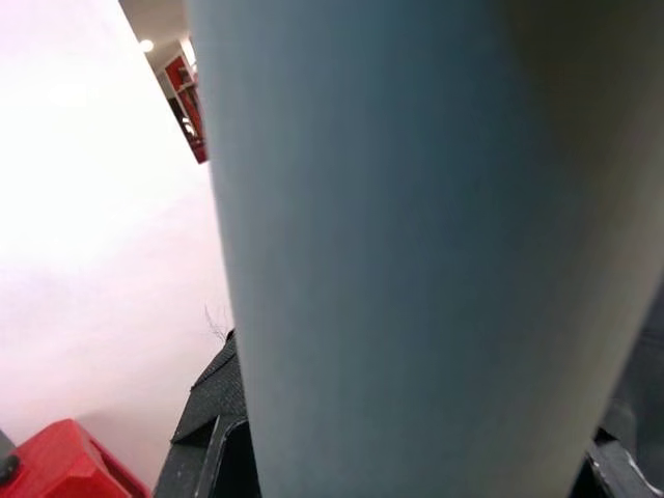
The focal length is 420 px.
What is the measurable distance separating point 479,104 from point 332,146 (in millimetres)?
15

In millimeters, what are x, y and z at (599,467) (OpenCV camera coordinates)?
(38, 33, 62)

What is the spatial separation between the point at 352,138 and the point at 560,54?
22 mm

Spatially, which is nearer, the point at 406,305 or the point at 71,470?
the point at 406,305

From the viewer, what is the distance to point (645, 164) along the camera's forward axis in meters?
0.047

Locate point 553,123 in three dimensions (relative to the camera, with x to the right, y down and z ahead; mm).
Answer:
(22, -12, 43)

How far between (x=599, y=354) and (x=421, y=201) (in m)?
0.033

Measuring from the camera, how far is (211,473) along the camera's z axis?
61 mm

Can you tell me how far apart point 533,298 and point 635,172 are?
0.058 feet

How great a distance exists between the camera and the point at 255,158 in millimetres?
49

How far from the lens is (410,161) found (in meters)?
0.044

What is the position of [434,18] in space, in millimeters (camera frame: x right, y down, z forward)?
(9, -22, 41)

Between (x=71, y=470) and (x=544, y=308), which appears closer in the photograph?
(x=544, y=308)

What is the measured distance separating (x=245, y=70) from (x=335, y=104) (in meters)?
0.012

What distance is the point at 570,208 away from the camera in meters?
0.045

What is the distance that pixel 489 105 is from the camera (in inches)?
1.65

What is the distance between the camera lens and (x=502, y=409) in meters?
0.054

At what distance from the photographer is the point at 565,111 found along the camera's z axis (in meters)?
0.043

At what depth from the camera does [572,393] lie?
56 mm

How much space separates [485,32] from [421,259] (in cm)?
2.4

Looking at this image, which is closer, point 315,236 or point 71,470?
point 315,236
